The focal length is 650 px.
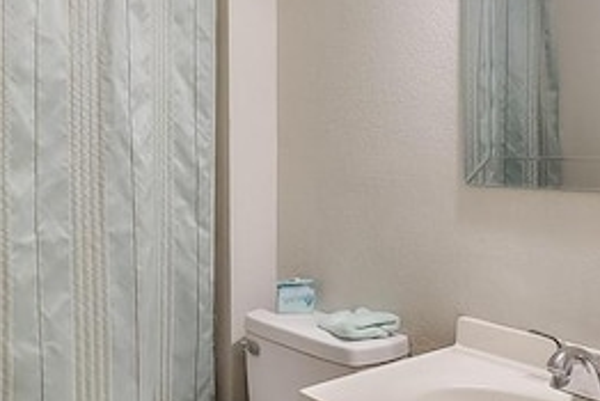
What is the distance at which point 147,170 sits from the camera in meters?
1.62

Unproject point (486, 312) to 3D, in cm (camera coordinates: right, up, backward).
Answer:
(38, -23, -141)

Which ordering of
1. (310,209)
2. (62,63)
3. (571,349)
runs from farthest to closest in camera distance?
1. (310,209)
2. (62,63)
3. (571,349)

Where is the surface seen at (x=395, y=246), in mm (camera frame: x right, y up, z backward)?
(216, -104, -1570)

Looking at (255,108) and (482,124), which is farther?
(255,108)

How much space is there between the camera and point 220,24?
69.4 inches

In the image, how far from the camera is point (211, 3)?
1.71 m

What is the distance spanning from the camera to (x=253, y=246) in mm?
1834

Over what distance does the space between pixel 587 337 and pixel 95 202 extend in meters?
1.08

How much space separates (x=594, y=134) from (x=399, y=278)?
54 cm

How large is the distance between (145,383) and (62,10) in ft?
3.09

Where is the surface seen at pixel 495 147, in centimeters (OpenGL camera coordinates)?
(39, 11, -136)

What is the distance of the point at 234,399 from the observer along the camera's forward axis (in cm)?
182

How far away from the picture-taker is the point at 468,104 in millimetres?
1398

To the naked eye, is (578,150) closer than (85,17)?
Yes

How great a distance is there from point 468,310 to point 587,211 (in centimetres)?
33

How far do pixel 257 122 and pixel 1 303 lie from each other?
83 centimetres

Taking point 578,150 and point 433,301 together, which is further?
point 433,301

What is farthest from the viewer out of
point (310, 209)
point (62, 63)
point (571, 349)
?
point (310, 209)

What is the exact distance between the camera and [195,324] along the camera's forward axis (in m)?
1.75

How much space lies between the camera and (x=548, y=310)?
4.29 ft

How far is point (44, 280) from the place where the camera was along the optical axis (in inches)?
56.9
